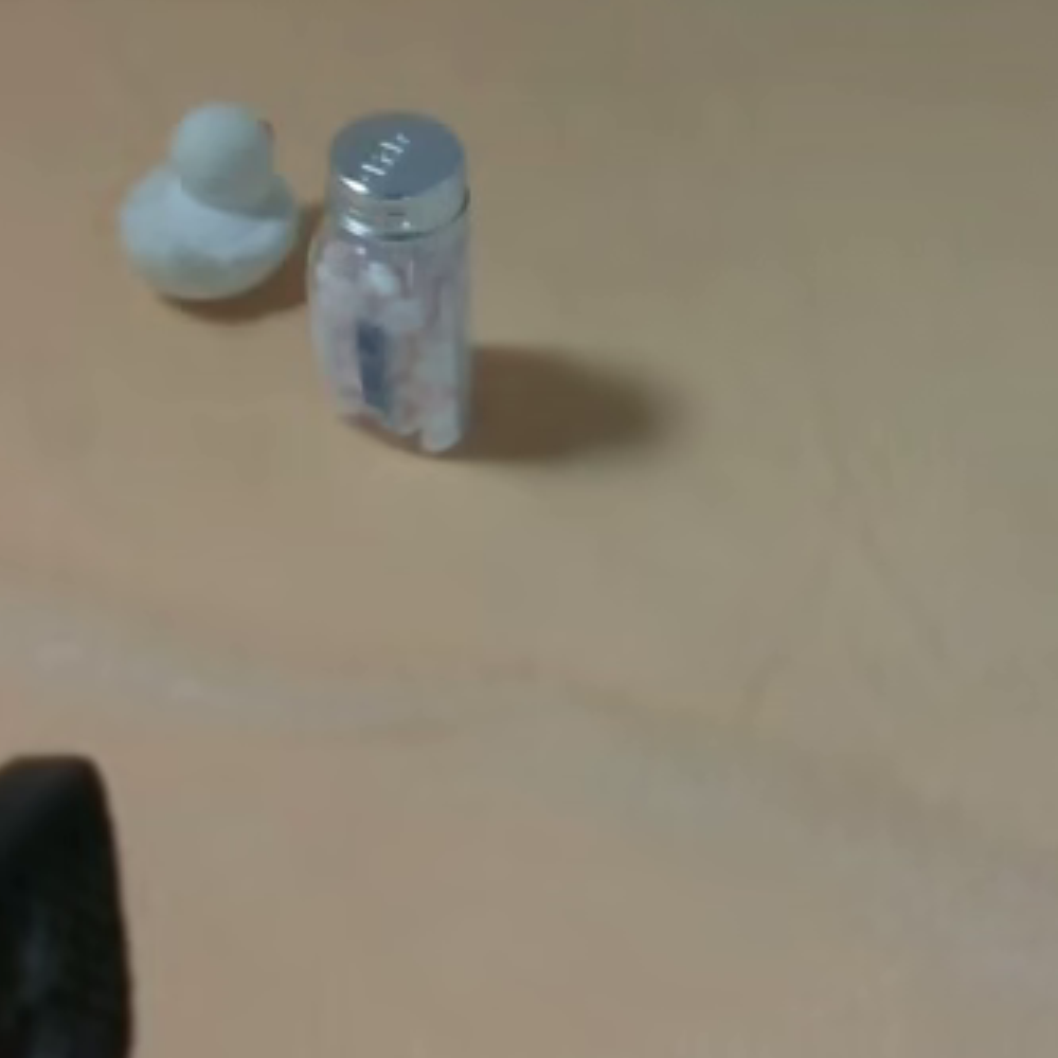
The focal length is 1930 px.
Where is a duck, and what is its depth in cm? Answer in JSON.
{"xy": [211, 220], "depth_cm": 50.7}
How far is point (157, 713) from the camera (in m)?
0.430
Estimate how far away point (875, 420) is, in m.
0.515
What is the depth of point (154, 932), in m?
0.395
